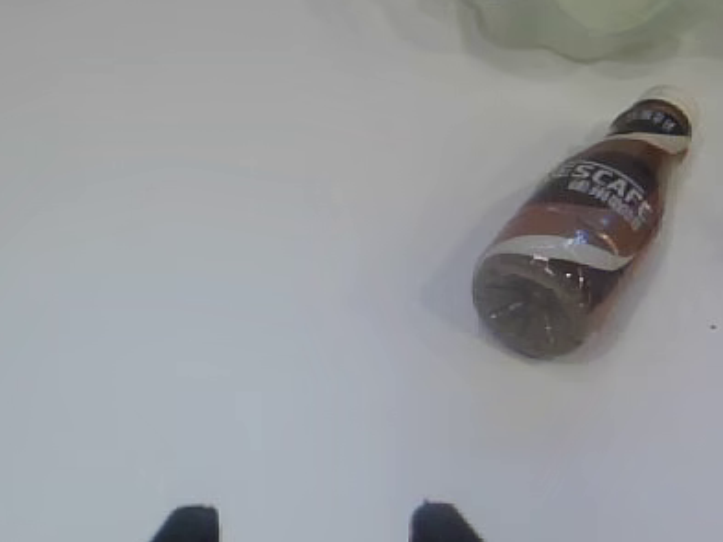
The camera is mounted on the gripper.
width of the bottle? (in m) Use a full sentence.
Width-wise, the bottle comes in at 0.054 metres.

